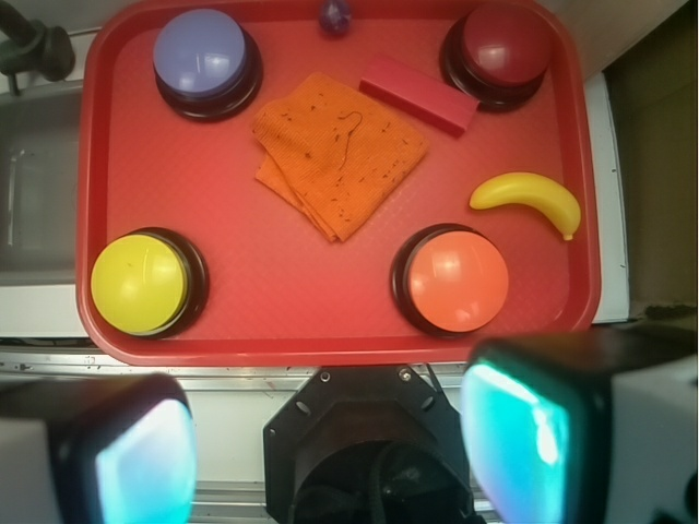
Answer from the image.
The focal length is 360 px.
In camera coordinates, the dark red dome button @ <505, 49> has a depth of 26.3 centimeters.
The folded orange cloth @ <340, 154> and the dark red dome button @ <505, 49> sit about 15.0 centimeters from each other.
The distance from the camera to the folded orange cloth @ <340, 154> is 27.7 centimeters.
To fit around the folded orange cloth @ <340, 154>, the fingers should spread 11.3 centimeters.
